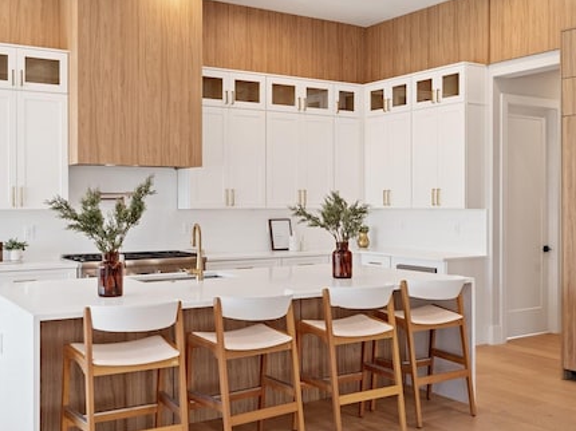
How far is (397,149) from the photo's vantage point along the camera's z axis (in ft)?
22.6

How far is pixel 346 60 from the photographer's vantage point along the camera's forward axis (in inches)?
294

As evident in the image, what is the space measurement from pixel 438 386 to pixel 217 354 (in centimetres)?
198

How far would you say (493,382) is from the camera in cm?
498

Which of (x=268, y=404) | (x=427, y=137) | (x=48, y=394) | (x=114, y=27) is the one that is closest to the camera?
(x=48, y=394)

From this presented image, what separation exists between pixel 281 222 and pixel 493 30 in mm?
2752

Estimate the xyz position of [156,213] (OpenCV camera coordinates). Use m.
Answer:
(-1.23, -0.02, 6.31)

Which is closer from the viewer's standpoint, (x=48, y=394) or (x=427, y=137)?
(x=48, y=394)

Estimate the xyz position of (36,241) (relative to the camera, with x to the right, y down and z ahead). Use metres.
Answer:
(-2.13, 0.22, 5.72)

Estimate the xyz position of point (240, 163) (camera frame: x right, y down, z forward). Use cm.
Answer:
(-46, -50, 653)

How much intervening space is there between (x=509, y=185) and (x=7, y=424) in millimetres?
4927

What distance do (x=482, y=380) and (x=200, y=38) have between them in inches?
144

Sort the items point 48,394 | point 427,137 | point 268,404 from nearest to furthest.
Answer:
1. point 48,394
2. point 268,404
3. point 427,137

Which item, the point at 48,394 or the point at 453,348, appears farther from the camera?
the point at 453,348

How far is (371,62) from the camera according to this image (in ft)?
24.7

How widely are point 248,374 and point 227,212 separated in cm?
287

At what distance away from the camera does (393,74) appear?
7.23 meters

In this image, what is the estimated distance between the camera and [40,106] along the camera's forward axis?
5.46 metres

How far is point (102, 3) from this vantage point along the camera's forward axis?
544cm

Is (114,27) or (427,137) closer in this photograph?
(114,27)

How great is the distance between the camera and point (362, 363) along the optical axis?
4.36m

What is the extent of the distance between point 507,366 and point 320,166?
2.71m

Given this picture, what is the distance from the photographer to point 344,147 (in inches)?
283
